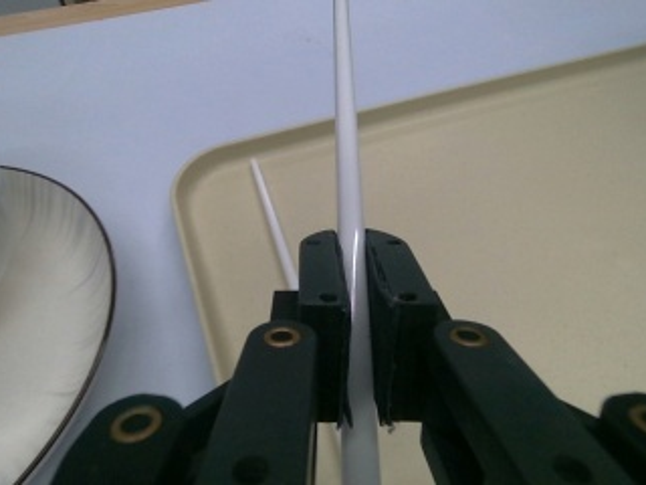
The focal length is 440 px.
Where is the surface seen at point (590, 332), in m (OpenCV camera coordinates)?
(0.112, 0.038, 0.187)

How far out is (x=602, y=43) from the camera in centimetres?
33.9

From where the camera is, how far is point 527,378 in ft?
0.203

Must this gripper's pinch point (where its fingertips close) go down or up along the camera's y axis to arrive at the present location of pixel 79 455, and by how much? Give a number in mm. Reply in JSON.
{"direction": "down", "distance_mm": 18}

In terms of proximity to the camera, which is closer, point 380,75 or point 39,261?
point 39,261

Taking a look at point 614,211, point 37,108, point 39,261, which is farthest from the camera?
point 37,108

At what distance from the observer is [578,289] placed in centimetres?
20.0

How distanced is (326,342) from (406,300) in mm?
17

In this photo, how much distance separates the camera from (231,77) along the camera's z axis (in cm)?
30.3

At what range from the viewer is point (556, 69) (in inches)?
11.71

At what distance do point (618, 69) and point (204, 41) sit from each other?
0.985 ft

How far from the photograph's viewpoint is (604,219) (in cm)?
22.6

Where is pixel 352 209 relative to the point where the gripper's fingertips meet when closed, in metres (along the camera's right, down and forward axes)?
(0.003, -0.016, 0.004)

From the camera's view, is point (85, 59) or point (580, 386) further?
point (85, 59)

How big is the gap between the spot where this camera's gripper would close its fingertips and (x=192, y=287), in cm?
9.1

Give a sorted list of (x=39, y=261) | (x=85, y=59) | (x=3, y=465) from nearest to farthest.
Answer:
1. (x=3, y=465)
2. (x=39, y=261)
3. (x=85, y=59)

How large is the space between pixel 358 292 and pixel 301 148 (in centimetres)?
17.0

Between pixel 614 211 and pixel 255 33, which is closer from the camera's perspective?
pixel 614 211

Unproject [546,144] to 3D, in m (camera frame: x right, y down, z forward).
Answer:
(0.130, -0.058, 0.261)

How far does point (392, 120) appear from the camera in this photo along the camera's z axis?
0.268m

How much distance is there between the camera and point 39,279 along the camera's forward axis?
18.8 centimetres

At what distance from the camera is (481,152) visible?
0.838 ft

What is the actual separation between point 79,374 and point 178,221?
7.9 centimetres

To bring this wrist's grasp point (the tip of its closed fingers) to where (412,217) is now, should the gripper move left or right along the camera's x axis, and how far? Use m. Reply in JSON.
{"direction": "right", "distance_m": 0.040}

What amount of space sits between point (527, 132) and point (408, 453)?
20.3 cm

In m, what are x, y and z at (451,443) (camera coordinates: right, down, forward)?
(0.020, 0.031, 0.069)

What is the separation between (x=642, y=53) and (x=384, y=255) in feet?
1.098
